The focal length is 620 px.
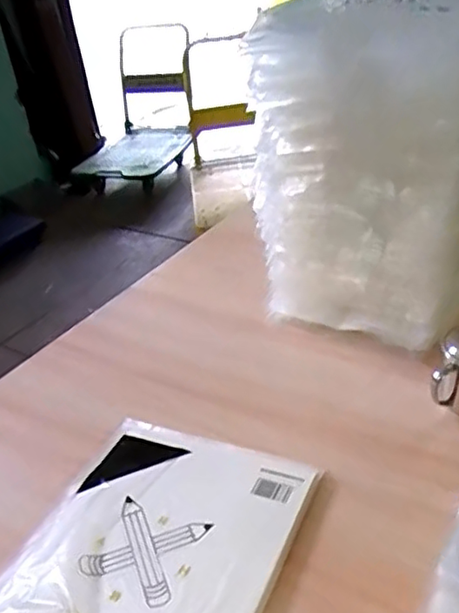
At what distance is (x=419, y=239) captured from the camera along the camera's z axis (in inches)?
32.46

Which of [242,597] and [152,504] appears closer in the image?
[242,597]

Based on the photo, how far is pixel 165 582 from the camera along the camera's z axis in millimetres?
629

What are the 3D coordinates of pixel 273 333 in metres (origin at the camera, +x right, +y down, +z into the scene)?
(0.071, 0.043, 0.999)

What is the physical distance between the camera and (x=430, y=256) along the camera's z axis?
32.88 inches

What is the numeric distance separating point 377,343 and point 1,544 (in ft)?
1.89

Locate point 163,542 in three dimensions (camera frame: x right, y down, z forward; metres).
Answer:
(-0.071, 0.254, 0.670)

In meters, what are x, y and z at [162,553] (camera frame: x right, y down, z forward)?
(-0.070, 0.261, 0.658)

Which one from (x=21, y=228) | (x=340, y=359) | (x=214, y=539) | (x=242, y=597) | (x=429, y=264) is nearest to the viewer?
(x=242, y=597)

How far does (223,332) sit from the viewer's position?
1.01m

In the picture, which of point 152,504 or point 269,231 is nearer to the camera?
point 152,504

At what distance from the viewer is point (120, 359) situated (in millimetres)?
976

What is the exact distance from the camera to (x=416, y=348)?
35.32 inches

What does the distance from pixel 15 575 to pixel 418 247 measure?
0.62 meters

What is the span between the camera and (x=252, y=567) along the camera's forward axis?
2.076 feet

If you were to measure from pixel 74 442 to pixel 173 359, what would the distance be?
0.658 feet

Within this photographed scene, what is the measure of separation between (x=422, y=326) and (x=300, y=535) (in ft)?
1.21

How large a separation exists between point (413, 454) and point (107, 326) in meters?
0.52

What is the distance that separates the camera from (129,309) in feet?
3.44

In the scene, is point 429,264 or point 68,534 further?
point 429,264

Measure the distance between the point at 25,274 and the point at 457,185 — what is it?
2.10 meters

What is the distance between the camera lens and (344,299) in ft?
3.06

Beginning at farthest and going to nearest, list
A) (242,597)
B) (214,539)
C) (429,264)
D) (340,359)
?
(340,359) → (429,264) → (214,539) → (242,597)
